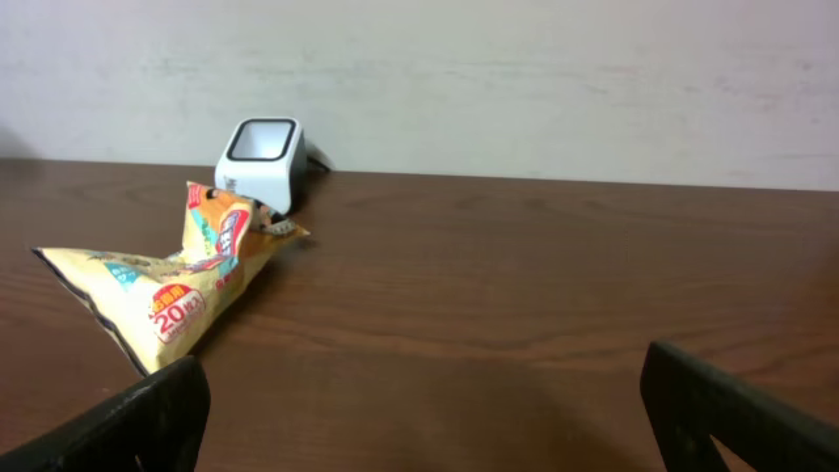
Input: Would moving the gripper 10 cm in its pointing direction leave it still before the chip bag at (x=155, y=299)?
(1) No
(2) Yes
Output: (2) Yes
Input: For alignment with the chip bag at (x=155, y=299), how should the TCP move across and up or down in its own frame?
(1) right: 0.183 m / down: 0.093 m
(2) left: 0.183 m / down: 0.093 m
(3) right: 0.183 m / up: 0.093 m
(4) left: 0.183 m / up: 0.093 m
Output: (2) left: 0.183 m / down: 0.093 m
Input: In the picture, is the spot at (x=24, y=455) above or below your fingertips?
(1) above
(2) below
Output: (2) below
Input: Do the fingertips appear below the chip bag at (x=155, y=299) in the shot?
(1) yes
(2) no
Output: (1) yes
